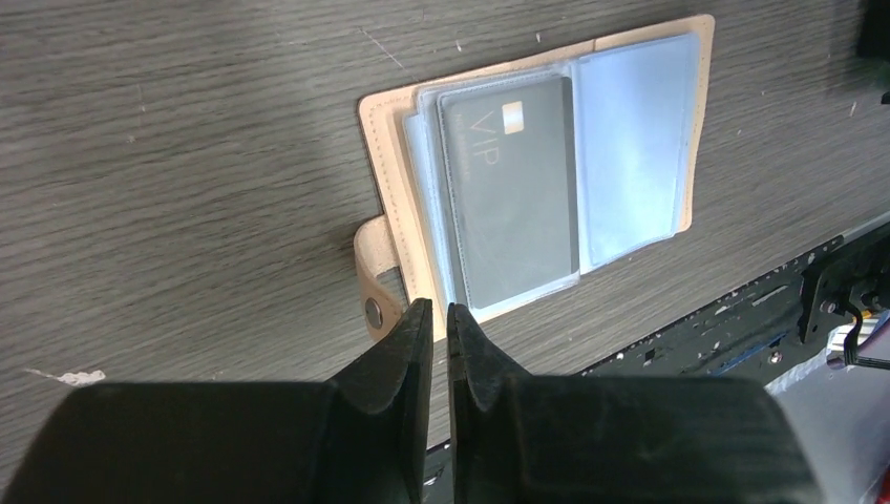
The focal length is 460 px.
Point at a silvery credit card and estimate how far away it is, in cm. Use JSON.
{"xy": [508, 125], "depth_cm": 17.1}
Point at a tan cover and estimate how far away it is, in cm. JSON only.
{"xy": [390, 246], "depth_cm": 17.3}
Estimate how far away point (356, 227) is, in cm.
16.7
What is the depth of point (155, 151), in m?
0.131
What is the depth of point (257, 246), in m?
0.153
